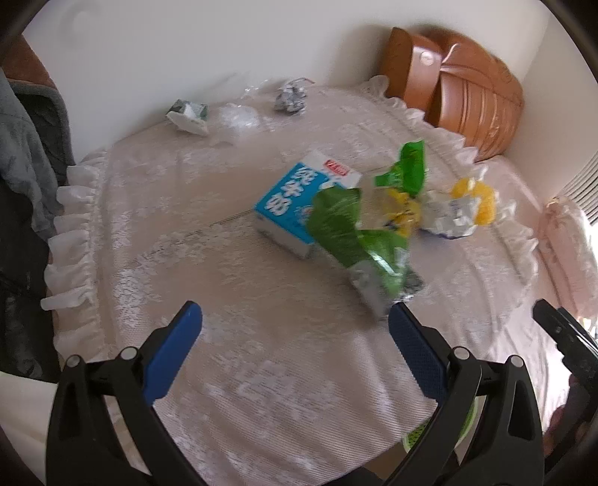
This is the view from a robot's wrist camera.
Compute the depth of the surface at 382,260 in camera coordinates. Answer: ~187 millimetres
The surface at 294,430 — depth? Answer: ~151 millimetres
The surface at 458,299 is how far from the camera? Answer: ~216 millimetres
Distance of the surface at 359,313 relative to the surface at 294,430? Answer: ~126 millimetres
